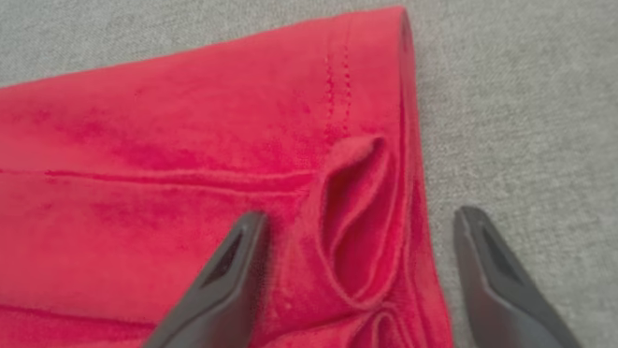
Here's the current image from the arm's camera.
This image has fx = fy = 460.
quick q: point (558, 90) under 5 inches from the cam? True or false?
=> true
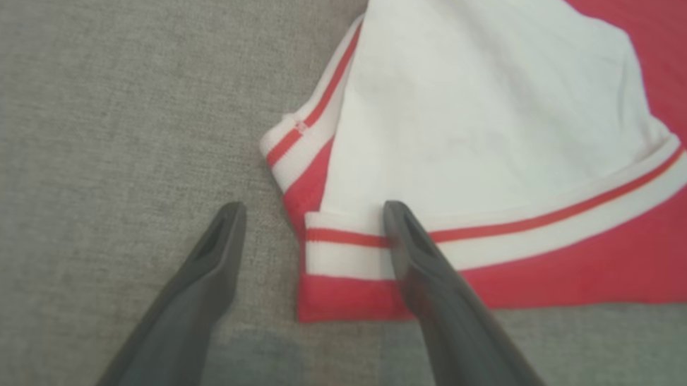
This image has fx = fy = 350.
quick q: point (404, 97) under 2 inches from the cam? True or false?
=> false
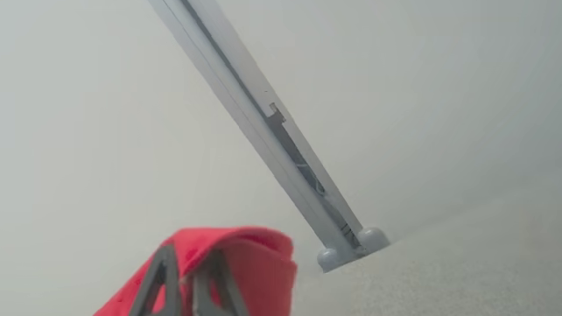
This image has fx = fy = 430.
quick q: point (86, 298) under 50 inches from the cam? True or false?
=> true
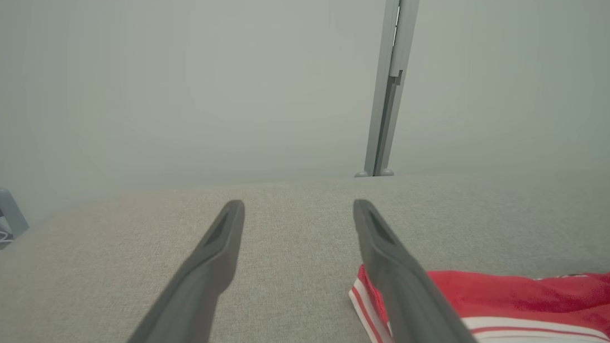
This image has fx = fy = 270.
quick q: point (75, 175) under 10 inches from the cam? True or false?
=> false
